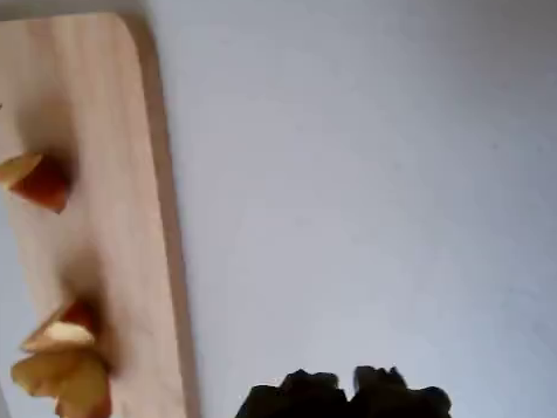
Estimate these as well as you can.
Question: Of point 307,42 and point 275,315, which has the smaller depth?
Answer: Point 307,42, by the look of it.

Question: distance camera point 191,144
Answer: Its depth is about 6.2 inches.

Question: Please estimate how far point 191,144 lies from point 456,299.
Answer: Somewhere around 4.2 inches.

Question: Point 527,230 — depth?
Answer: Around 4.3 inches.

